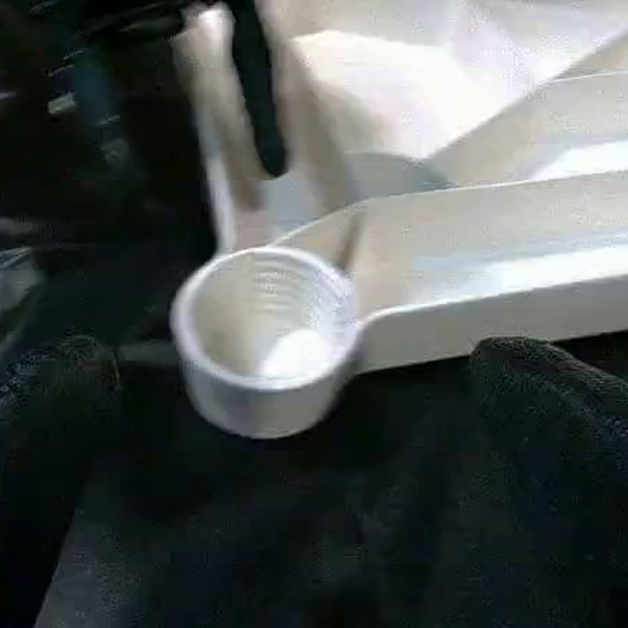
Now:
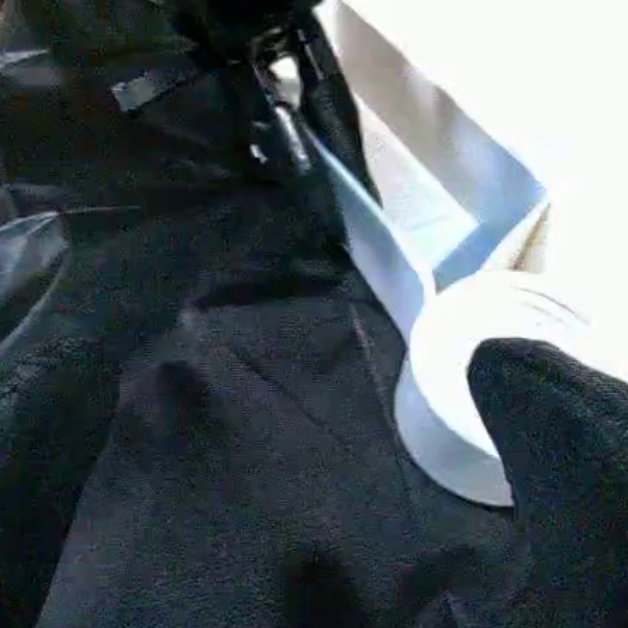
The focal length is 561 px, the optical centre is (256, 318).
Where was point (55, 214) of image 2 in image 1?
[27, 250]
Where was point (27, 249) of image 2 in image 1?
[1, 282]
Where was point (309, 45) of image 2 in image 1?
moved
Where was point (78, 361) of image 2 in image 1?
on the gripper
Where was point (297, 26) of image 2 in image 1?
moved
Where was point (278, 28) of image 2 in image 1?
moved
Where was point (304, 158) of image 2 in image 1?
moved
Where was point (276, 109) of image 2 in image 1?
moved
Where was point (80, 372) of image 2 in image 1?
on the gripper
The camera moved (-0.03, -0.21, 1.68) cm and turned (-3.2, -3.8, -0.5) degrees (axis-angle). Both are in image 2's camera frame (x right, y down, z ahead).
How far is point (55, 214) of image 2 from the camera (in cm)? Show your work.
In image 1: (27, 250)
Lens distortion: small
Without the rotation = (27, 250) rotated by (3.2, 3.8, 0.5) degrees = (68, 218)
Shift in x = 68 − 55 = 13 px
Pixels from centre = 68 − 256 = -188 px
Depth = (focal length × move right − pixels from centre × move ahead) / shift = (561 × (-0.03) − (-188) × 1.68) / 13 = (-16.83 − (-315.84)) / 13 = 299.01 / 13 = 23.0 cm
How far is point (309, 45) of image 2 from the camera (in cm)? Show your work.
In image 1: it moved, so can't triangulate
Estimated depth ≈ 19.2 cm
